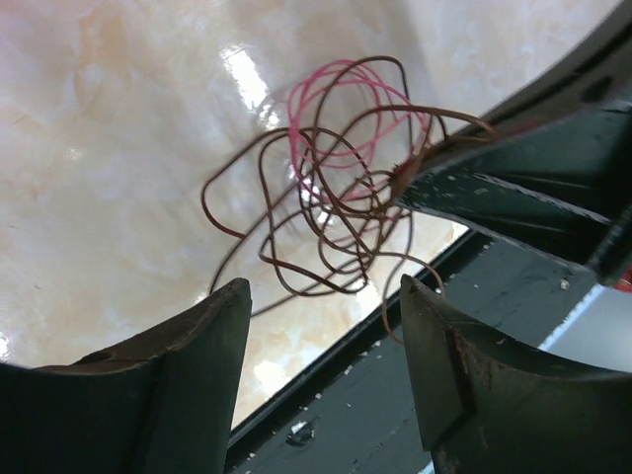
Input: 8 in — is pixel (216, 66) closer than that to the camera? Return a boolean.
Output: True
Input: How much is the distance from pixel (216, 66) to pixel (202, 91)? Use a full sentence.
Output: Pixel (216, 66) and pixel (202, 91) are 0.5 in apart.
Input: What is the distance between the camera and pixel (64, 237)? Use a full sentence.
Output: From the lens, pixel (64, 237) is about 5.8 in away.
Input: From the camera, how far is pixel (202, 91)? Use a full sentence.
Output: The picture puts pixel (202, 91) at a depth of 6.3 in.
